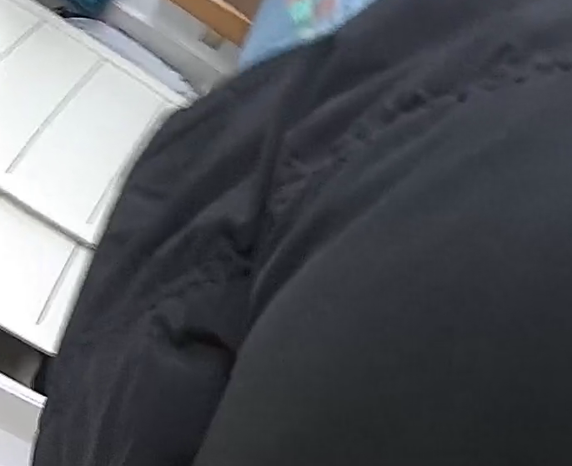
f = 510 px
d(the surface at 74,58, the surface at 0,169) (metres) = 0.55
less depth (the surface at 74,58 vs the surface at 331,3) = surface at 331,3
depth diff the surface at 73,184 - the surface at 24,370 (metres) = 0.19
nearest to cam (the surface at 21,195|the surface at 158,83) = surface at 21,195
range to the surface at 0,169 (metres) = 1.31
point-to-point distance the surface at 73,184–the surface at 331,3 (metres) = 0.88
